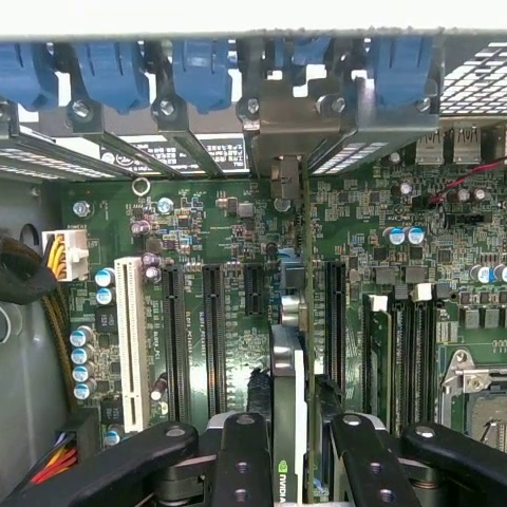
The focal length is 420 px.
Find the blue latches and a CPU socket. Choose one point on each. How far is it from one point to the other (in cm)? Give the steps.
Blue latches: pixel (200, 70), depth ≈ 8.4 cm
CPU socket: pixel (506, 406), depth ≈ 22.0 cm
Difference in the image plane ≈ 18.4 cm
Depth difference = 22.0 − 8.4 = 13.6 cm
Distance = √(difference in the image plane² + depth difference²) = √(18.4² + 13.6²) = 22.9 cm
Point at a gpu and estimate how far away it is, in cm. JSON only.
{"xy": [286, 390], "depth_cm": 14.0}
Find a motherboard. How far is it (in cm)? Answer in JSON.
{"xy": [195, 211], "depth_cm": 20.9}
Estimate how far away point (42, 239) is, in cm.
18.4
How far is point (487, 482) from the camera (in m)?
0.083
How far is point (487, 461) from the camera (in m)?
0.087
